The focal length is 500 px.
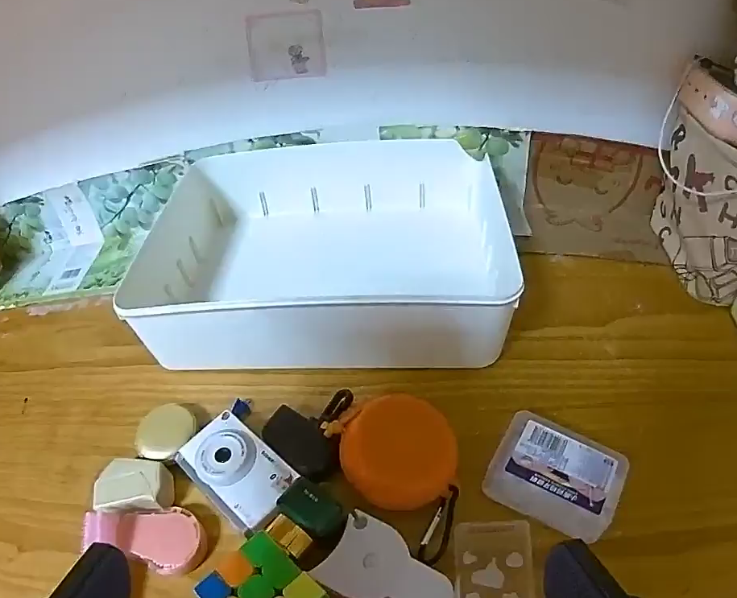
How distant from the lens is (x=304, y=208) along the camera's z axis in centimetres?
56.7

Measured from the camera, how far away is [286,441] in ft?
1.096

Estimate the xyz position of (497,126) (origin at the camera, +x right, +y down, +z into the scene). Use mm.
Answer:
(134, -185, 491)

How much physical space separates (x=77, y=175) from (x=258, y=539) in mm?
506

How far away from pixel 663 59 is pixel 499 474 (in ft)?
1.470

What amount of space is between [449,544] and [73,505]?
29.7cm

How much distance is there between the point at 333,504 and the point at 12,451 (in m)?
0.329

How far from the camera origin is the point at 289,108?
1.605 feet

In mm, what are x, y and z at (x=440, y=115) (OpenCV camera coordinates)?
(75, -192, 488)

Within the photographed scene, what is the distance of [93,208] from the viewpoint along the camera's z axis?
0.565 metres

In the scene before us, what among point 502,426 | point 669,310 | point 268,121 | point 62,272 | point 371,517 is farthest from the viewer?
point 62,272

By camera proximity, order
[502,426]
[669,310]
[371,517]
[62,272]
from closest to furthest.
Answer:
[371,517] → [502,426] → [669,310] → [62,272]

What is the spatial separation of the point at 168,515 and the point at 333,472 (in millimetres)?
122

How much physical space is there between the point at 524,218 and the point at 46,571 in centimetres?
57.7

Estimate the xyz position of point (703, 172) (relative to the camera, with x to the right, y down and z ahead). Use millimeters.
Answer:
(318, -139, 390)

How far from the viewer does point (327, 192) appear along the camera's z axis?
552 mm

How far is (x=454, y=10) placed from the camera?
0.410m

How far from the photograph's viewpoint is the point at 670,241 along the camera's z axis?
485 mm

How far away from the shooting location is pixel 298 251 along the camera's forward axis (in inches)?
20.62

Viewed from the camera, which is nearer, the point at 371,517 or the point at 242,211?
the point at 371,517

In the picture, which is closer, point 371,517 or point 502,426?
point 371,517

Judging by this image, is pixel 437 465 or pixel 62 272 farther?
pixel 62 272

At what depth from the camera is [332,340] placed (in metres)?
0.372
